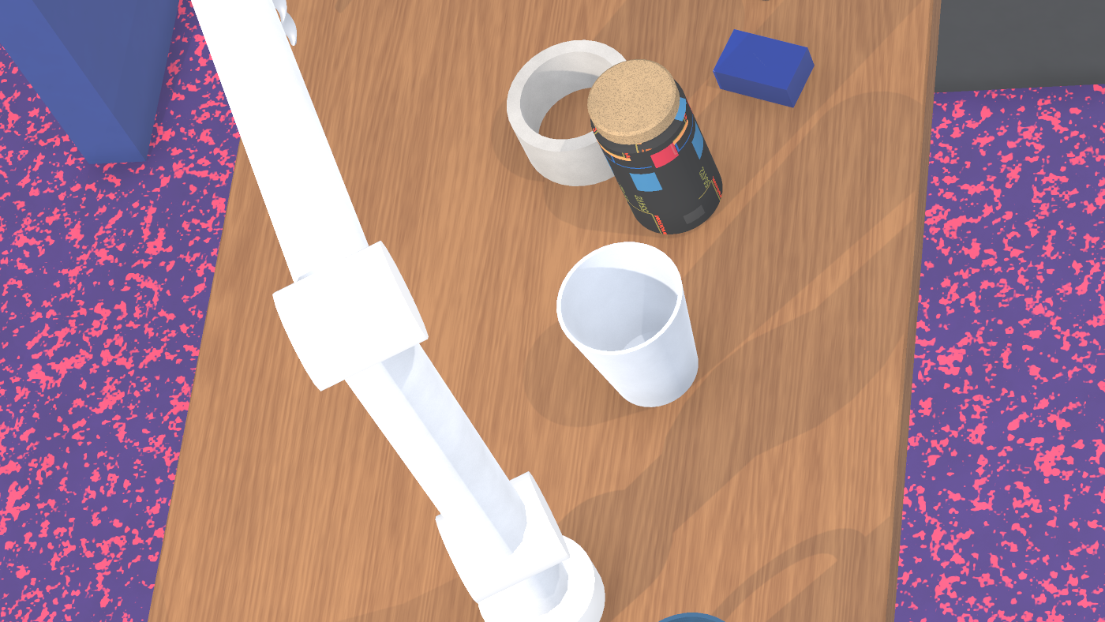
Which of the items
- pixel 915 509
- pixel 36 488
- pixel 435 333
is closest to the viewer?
pixel 435 333

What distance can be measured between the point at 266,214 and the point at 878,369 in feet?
1.642

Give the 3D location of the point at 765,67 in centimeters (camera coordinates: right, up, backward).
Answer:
(15.4, 17.7, -243.9)

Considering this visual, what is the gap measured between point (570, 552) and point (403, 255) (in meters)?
0.313

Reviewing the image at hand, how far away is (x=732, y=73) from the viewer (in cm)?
244.4

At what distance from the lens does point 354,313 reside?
1887mm

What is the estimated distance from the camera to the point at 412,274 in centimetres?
246.5

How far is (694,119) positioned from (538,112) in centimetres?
17.6

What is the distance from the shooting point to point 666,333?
226.6cm

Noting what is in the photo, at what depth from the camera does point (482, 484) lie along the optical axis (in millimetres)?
2093

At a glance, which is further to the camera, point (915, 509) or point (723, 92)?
point (915, 509)

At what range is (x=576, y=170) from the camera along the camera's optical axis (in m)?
2.443

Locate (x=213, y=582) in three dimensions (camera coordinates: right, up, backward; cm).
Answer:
(-24.0, -19.2, -238.0)

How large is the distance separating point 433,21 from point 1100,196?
3.381 feet

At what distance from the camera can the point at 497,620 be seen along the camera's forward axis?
2.262 meters

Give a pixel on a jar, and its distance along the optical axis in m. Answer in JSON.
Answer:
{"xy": [654, 147], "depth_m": 2.318}

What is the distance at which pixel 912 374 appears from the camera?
92.01 inches

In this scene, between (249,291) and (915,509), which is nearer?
(249,291)
